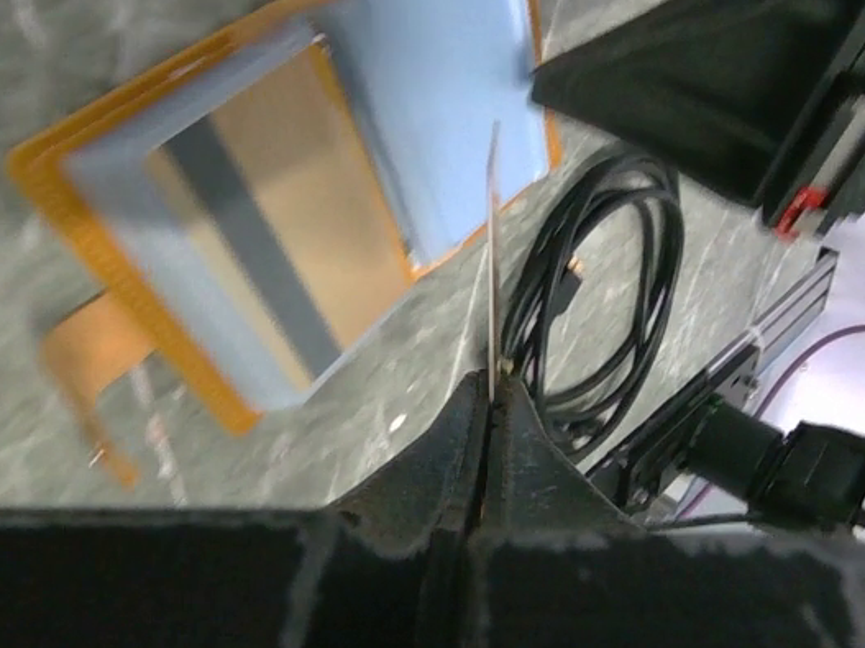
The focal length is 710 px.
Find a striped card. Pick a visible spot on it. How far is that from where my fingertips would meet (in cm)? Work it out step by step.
Where the fingertips would meet: pixel (497, 389), depth ≈ 14.9 cm
Striped card: pixel (268, 219), depth ≈ 18.1 cm
Ahead = object depth - fingertip depth = 18.1 - 14.9 = 3.2 cm
Right of the fingertips ≈ -6.0 cm
Down from the fingertips ≈ -4.0 cm
Distance = sqrt(ahead^2 + right^2 + down^2) = sqrt(3.2^2 + (-6.0)^2 + (-4.0)^2) = 7.9 cm
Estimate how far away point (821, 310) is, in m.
0.765
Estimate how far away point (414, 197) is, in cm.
22.5
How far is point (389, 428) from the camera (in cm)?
28.0
